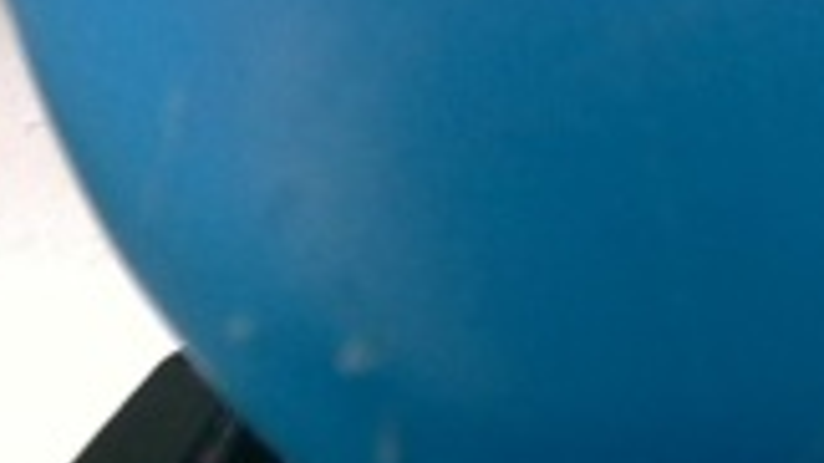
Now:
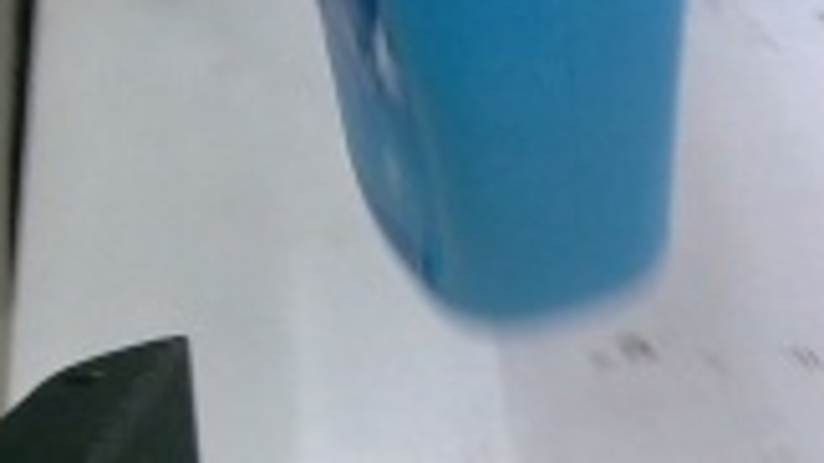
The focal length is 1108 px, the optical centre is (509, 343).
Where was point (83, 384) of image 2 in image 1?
on the gripper
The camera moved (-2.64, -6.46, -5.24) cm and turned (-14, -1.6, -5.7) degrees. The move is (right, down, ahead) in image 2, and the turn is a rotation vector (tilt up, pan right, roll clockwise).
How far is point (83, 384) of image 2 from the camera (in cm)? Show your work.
Same point in image 1: it moves with the camera, so can't triangulate
Estimated depth ≈ 9.1 cm
